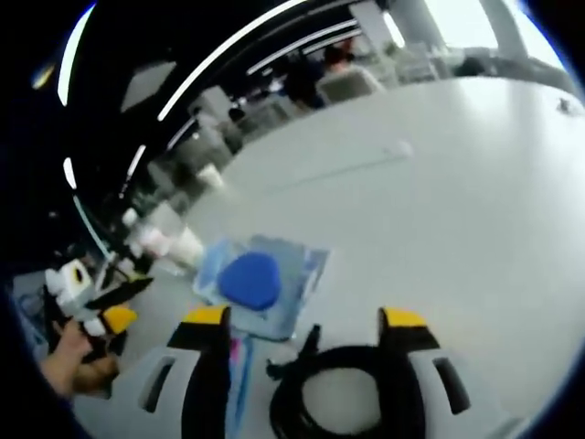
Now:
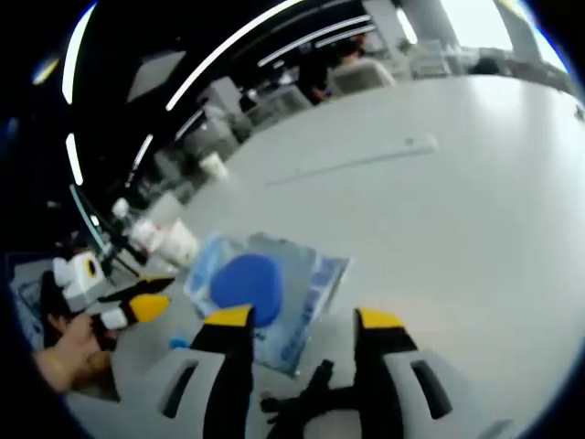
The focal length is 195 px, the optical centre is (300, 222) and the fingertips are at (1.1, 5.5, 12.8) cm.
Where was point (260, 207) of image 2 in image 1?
[258, 213]
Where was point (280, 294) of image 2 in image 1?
[278, 282]
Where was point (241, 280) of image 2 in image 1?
[246, 274]
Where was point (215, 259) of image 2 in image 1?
[221, 259]
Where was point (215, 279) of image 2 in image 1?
[222, 276]
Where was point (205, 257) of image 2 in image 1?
[211, 258]
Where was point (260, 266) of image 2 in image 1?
[260, 262]
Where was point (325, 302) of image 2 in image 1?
[313, 284]
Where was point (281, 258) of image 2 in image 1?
[278, 254]
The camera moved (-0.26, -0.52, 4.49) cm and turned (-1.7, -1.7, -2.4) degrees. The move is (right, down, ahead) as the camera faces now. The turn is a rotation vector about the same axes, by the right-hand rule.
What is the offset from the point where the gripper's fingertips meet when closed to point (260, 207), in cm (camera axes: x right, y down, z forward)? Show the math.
In image 1: (258, 213)
Lens distortion: small
With the camera's turn undone = (258, 213) rotated by (1.7, 1.7, 2.4) degrees = (264, 206)
Parallax in x = 264 − 260 = 4 px, too small to triangulate
Estimated depth ≈ 31.7 cm
Right of the camera ≈ -6.8 cm
Down from the camera ≈ -2.5 cm
Offset = (right, down, depth) − fingertips = (-6.8, -2.5, 31.7) − (1.1, 5.5, 12.8) = (-7.9, -8.0, 18.9) cm
Between the fingers? no
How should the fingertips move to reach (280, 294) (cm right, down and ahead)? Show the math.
In image 1: (278, 282)
Lens distortion: too large to triangulate
Estimated depth ≈ 16.1 cm
Right of the camera ≈ -1.8 cm
Down from the camera ≈ 6.3 cm
Offset = (right, down, depth) − fingertips = (-1.8, 6.3, 16.1) − (1.1, 5.5, 12.8) = (-2.9, 0.8, 3.3) cm
Between the fingers? no
